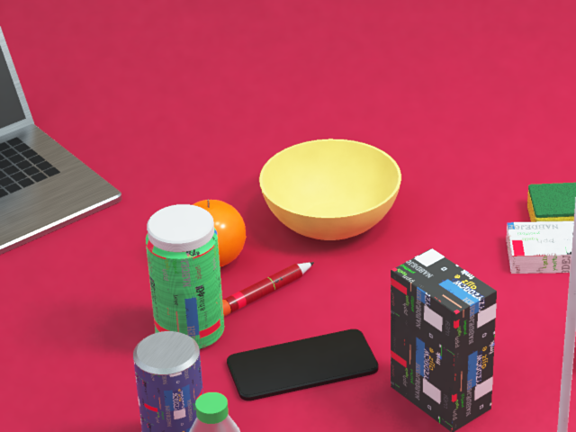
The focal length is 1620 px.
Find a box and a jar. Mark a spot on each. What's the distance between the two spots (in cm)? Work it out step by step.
Box: pixel (442, 338), depth: about 161.9 cm
Jar: pixel (185, 273), depth: about 172.8 cm
Difference in the image plane: about 27.0 cm
Depth difference = 172.8 - 161.9 = 10.9 cm
Total distance = sqrt(difference in the image plane^2 + depth difference^2) = sqrt(27.0^2 + 10.9^2) = 29.1 cm
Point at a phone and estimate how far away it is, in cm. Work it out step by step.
Position in the image: (301, 364)
Edges: (233, 379), (370, 349)
Size in pixels = sqrt((370 - 233)^2 + (379 - 349)^2) = 140 px
Physical size: about 15.5 cm
Distance = focal length * physical size / size in pixels = 1620 * 15.5 / 140 = 179.4 cm
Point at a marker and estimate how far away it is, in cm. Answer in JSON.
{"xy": [264, 287], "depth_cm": 186.2}
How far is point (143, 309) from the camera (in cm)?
186.2
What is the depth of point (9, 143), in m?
2.141
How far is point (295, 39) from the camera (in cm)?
237.2
